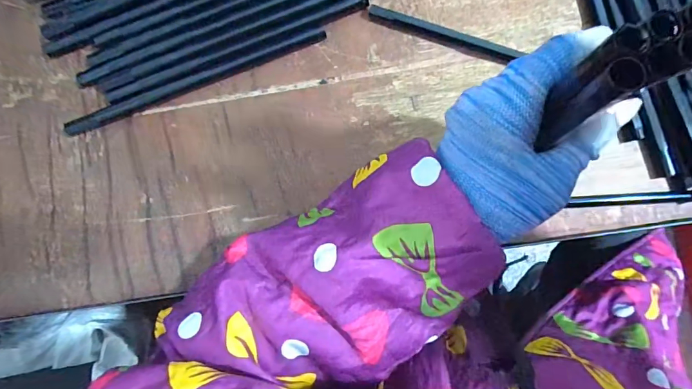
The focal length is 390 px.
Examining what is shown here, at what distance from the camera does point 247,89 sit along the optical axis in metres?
0.330

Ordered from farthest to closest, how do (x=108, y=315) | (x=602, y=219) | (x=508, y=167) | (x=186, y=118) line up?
(x=108, y=315) > (x=186, y=118) > (x=602, y=219) > (x=508, y=167)

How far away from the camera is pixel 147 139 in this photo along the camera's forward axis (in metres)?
0.331

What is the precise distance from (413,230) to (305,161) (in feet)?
0.483

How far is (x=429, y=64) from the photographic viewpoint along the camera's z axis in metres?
0.321

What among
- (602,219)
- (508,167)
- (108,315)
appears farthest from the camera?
(108,315)

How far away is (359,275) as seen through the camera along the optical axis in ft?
0.680

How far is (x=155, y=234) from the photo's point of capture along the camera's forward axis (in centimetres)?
32.0

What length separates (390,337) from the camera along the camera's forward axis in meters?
0.227

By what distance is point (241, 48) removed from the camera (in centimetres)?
33.7

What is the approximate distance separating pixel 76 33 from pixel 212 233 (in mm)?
223

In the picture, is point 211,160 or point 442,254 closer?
point 442,254

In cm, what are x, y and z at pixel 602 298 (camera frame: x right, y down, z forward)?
(24.7, 10.0, 37.5)

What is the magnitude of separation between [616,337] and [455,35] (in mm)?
293

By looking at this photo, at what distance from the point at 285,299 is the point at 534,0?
30.4cm

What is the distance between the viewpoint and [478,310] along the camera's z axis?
13.99 inches

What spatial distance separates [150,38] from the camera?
351 millimetres

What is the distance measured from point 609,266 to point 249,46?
451 mm

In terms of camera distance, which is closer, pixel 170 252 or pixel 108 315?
pixel 170 252

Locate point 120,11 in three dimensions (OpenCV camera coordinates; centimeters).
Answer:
(-21.5, -17.4, 37.1)

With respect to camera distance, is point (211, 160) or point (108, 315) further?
point (108, 315)

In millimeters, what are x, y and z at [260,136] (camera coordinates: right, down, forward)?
(-72, -48, 326)

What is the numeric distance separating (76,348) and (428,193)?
1.357 feet
